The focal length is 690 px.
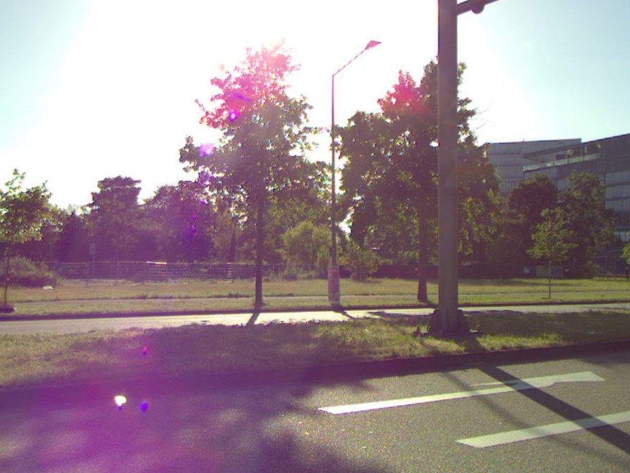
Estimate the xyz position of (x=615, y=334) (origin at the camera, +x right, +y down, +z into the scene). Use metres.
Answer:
(5.25, 1.70, 13.59)

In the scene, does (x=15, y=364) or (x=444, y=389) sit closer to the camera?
(x=15, y=364)

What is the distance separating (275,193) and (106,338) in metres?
17.7

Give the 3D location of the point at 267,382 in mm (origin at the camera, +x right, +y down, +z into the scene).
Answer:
(-574, 1643, 8087)

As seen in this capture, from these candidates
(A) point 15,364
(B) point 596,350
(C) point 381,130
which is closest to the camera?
(A) point 15,364

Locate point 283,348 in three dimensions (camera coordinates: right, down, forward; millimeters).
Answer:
(-431, 1426, 9191)

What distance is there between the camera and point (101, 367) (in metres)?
7.21

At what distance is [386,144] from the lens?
33043mm

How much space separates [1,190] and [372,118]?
17.8 metres

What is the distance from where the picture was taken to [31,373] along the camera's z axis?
6694mm

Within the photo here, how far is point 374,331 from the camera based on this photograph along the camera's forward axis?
37.9 ft

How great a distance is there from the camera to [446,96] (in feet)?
42.1

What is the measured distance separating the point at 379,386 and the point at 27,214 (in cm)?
1600

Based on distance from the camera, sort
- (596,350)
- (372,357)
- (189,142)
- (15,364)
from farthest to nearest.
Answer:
(189,142)
(596,350)
(372,357)
(15,364)

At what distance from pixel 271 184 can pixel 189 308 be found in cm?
635

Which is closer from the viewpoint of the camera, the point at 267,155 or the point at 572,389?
the point at 572,389

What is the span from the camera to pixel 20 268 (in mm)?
48908

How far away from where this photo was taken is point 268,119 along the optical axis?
25.5 metres

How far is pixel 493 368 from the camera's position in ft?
32.8

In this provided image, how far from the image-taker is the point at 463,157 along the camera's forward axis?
106ft

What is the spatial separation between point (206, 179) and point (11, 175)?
857cm

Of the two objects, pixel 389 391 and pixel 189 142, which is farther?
pixel 189 142

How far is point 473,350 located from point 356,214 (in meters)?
21.4
